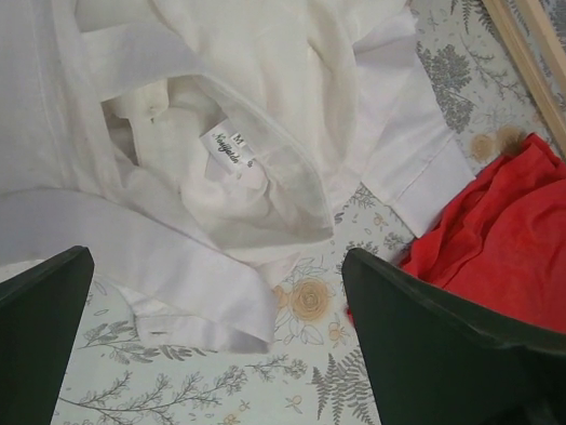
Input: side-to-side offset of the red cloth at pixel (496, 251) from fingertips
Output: Right 0.275m.
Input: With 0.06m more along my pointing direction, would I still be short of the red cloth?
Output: Yes.
